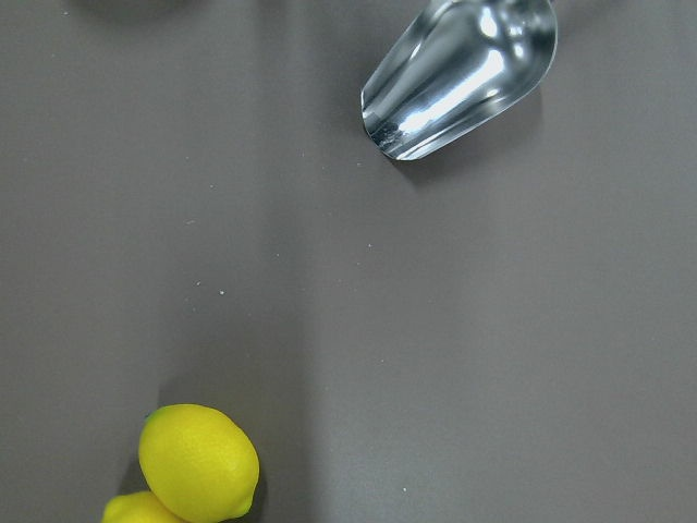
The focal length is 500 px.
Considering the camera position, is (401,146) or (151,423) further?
(401,146)

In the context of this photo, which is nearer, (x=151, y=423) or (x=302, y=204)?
(x=151, y=423)

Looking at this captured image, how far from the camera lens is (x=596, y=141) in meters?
0.377

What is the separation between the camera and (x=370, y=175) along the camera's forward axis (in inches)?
15.10

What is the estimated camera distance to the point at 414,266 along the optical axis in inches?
14.87

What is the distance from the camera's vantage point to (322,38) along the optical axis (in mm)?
393

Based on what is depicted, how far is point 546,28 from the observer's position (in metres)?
0.342

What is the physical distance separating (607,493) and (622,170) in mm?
236

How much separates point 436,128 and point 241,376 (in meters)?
0.233

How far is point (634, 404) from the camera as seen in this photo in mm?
365

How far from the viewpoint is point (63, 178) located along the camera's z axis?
39.5cm

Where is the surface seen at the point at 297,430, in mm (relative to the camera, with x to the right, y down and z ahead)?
(-39, 127, 375)

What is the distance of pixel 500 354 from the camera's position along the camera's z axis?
0.371 metres

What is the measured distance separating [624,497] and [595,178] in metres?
0.233

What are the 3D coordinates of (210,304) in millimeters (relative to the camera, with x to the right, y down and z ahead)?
(-106, 34, 384)

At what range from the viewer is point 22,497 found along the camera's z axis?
1.253 ft

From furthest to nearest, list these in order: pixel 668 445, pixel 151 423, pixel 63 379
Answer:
pixel 63 379
pixel 668 445
pixel 151 423

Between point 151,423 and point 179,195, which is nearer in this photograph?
point 151,423

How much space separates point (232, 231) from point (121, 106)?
0.135 meters

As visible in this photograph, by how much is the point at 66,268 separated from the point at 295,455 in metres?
0.228

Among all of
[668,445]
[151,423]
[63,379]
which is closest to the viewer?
[151,423]

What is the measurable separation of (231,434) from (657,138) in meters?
0.373

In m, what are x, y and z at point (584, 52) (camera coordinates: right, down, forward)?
(0.178, -0.157, 0.382)
